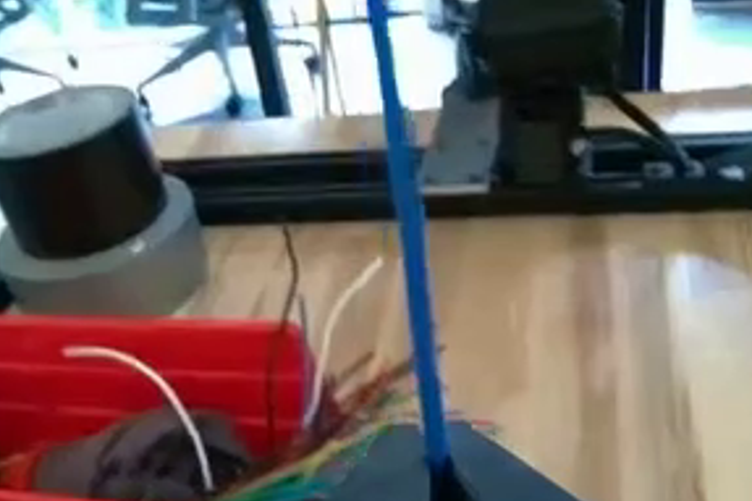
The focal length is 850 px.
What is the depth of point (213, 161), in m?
0.67
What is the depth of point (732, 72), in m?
2.34
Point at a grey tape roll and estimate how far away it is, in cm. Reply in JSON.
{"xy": [142, 276], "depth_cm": 51.9}
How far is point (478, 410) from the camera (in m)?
0.42
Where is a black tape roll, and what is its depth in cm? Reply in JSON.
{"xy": [66, 153], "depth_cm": 48.0}
